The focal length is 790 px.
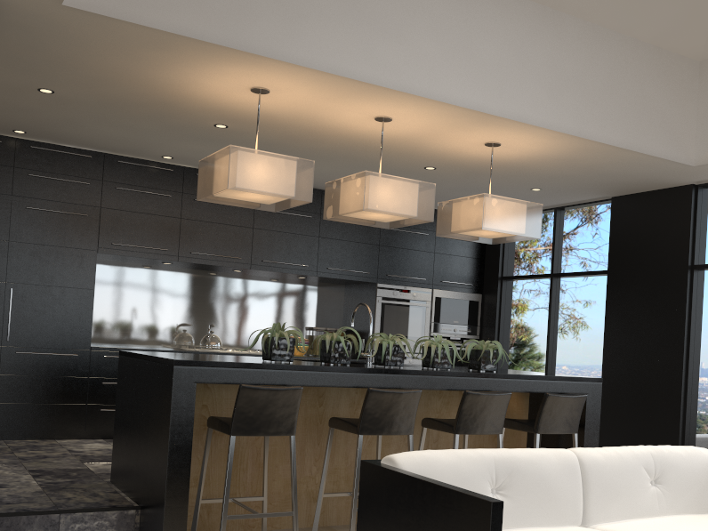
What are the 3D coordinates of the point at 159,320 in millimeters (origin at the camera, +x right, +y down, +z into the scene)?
(-1936, 552, 7807)

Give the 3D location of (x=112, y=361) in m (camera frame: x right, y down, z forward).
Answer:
(-2.13, 0.85, 6.88)

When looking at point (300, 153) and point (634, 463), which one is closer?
point (634, 463)

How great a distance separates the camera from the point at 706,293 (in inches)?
260

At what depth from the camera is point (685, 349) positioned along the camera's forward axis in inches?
260

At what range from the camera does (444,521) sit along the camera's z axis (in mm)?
2585

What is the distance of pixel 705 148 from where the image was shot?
6076 millimetres

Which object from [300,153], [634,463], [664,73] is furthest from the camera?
[300,153]

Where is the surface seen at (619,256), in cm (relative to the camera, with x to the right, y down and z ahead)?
(247, -8, 733)

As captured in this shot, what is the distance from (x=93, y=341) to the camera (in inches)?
294

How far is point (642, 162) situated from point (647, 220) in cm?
113

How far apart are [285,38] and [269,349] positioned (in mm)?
1748

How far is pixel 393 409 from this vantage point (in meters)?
4.55

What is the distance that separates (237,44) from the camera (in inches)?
169

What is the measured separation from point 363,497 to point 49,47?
10.1 feet

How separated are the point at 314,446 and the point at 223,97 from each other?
2333 millimetres

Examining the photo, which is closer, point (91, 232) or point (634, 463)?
point (634, 463)

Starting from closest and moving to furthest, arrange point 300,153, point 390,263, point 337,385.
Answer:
point 337,385, point 300,153, point 390,263

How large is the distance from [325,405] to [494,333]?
4.07m

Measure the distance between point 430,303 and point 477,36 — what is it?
3966 millimetres

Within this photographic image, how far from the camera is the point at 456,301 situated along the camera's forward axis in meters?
8.80

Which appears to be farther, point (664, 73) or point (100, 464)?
point (664, 73)

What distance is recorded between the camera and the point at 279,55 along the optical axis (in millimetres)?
4421
